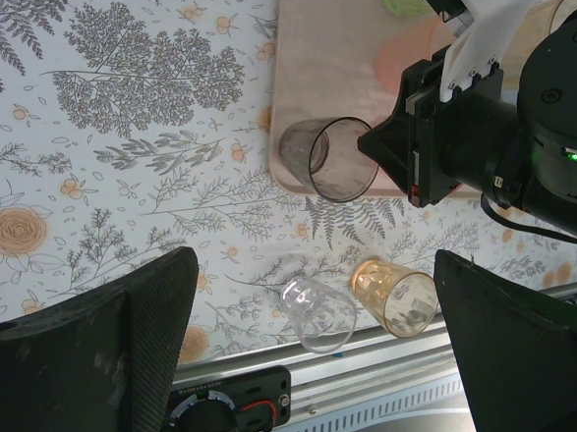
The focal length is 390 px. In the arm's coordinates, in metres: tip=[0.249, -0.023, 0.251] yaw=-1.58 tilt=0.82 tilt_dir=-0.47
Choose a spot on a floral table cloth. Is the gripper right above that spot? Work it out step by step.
Floral table cloth: at (136, 75)
Spot straight below the gripper: (207, 192)
Offset right in the image ~ -0.056 m
Offset up in the image ~ 0.104 m
Image right, in the arm's axes = (cos(yaw), sin(yaw)) = (cos(-1.58), sin(-1.58)) = (-0.009, -1.000)
Image up, in the arm's axes = (-sin(yaw), cos(yaw)) = (1.000, -0.009)
Move = offset right * image right + offset up * image up = -0.056 * (-0.009, -1.000) + 0.104 * (1.000, -0.009) = (0.105, 0.055) m
Target = tip + move = (0.249, -0.023) + (0.105, 0.055) = (0.354, 0.032) m
Distance to move = sqrt(0.105**2 + 0.055**2) = 0.119 m
Lined up (within 0.02 m)? 0.119 >= 0.02, so no
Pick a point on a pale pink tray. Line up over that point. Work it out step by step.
Pale pink tray: at (337, 25)
Spot straight below the gripper: (207, 192)
Offset right in the image ~ 0.137 m
Offset up in the image ~ 0.167 m
Image right, in the arm's axes = (cos(yaw), sin(yaw)) = (cos(-1.58), sin(-1.58)) = (-0.009, -1.000)
Image up, in the arm's axes = (-sin(yaw), cos(yaw)) = (1.000, -0.009)
Move = offset right * image right + offset up * image up = 0.137 * (-0.009, -1.000) + 0.167 * (1.000, -0.009) = (0.166, -0.139) m
Target = tip + move = (0.249, -0.023) + (0.166, -0.139) = (0.415, -0.162) m
Distance to move = sqrt(0.166**2 + (-0.139)**2) = 0.217 m
Lined up to begin with (within 0.02 m)? 0.217 >= 0.02, so no
